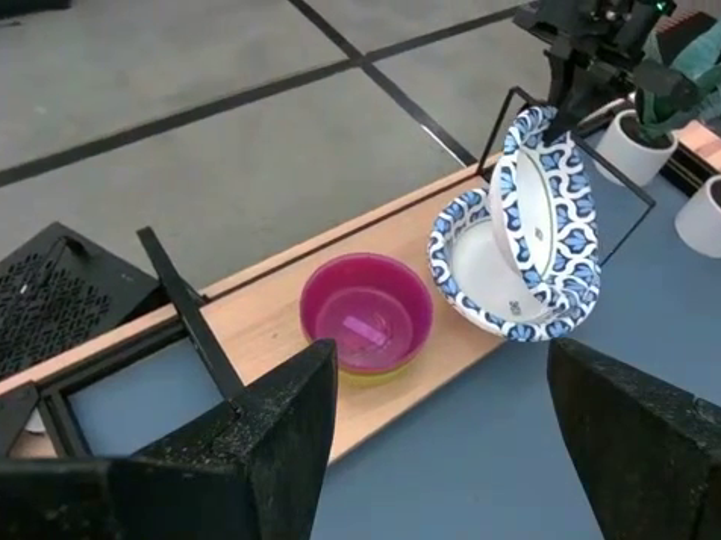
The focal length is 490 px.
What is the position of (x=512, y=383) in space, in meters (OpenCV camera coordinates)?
(0.170, 0.127, 0.532)

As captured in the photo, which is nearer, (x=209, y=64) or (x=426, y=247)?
(x=426, y=247)

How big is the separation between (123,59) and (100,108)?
0.284 m

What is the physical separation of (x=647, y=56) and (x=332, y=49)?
6.446ft

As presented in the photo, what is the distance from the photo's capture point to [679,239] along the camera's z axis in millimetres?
692

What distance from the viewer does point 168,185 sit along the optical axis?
1.643 m

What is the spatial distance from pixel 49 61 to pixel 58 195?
2.203ft

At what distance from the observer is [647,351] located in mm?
574

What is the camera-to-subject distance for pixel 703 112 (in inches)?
23.33

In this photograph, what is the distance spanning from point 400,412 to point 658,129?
0.555 meters

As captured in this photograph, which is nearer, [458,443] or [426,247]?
[458,443]

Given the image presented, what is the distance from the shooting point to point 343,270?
0.458 m

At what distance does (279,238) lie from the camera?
1574 millimetres

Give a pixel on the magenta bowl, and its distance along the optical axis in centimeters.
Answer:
[365, 313], 46.8 centimeters

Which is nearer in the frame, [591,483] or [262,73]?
[591,483]

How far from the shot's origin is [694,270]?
66.1 centimetres

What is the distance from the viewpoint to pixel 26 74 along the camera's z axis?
1.850 m

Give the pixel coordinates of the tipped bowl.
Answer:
(541, 203)

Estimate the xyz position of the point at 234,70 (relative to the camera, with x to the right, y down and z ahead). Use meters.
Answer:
(-0.499, -0.796, 2.000)
